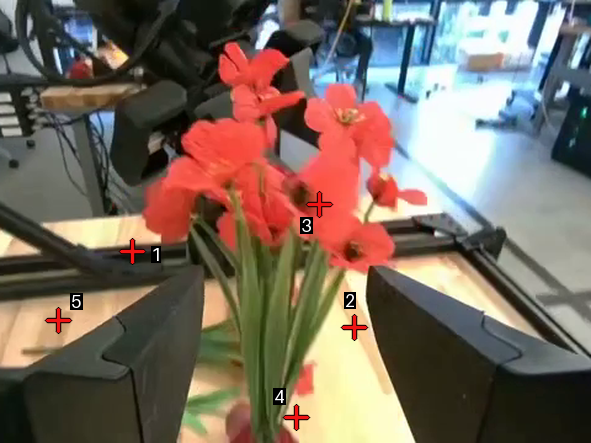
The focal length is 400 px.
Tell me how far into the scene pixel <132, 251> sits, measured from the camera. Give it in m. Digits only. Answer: 0.523
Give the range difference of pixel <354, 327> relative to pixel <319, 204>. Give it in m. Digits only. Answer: 0.323
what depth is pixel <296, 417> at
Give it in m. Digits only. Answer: 0.371
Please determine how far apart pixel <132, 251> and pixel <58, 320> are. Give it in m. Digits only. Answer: 0.124
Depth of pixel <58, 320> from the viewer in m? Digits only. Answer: 0.444
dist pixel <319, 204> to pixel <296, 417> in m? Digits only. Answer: 0.293
